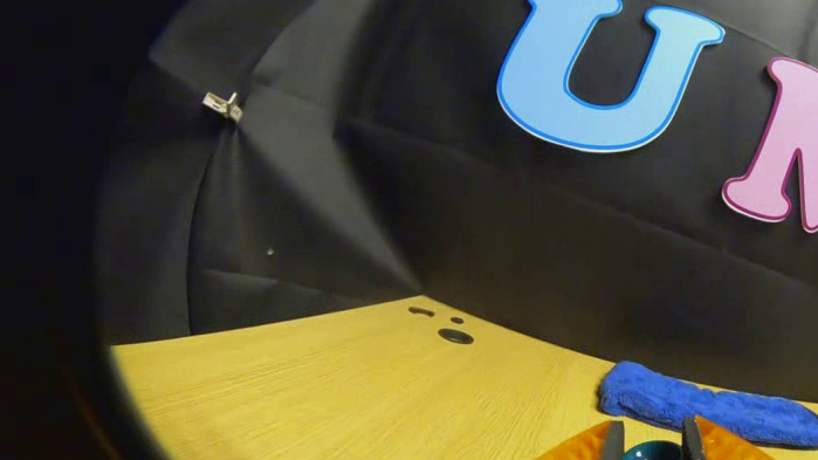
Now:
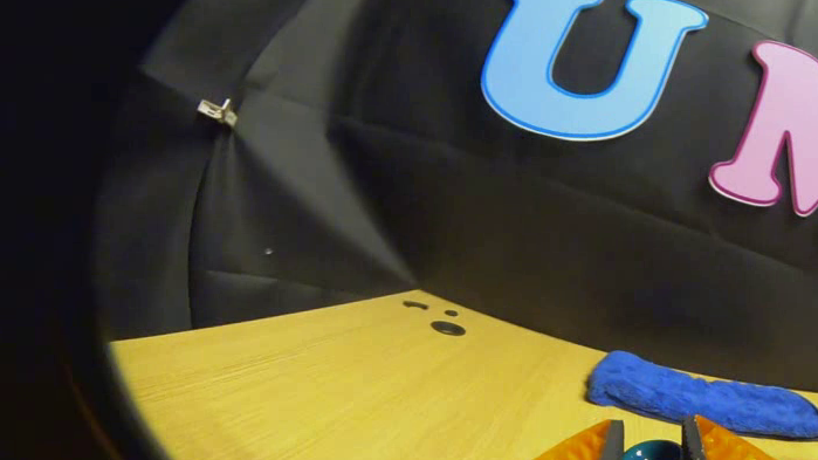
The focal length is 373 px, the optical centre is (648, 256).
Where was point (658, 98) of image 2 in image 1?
[674, 112]
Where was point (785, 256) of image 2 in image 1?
[792, 271]
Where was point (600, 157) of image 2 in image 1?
[614, 169]
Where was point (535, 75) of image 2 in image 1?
[551, 83]
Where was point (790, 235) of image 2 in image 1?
[798, 251]
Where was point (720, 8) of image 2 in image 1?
[735, 22]
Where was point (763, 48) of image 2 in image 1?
[778, 65]
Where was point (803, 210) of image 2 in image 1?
[811, 226]
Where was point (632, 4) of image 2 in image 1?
[651, 15]
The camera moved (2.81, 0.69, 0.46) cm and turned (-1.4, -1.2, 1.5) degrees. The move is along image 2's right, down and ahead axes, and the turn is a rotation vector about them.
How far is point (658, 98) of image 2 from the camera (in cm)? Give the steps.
Match in image 1: (674, 112)
Lens distortion: too large to triangulate
Depth by eye ≈ 54.0 cm
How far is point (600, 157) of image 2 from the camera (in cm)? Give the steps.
Match in image 1: (614, 169)
Lens distortion: too large to triangulate
Depth by eye ≈ 55.1 cm
